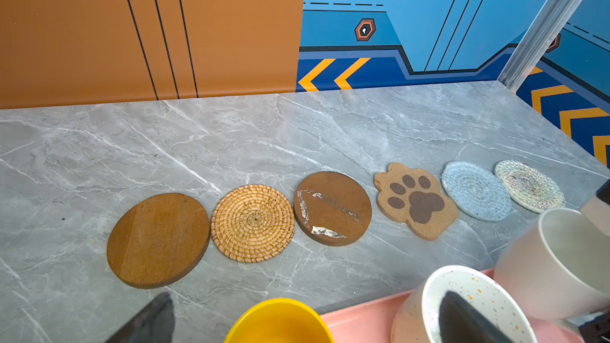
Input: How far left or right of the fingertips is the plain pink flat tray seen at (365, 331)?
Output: 6.4cm right
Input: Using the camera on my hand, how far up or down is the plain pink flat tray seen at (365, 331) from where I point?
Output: 19.8cm down
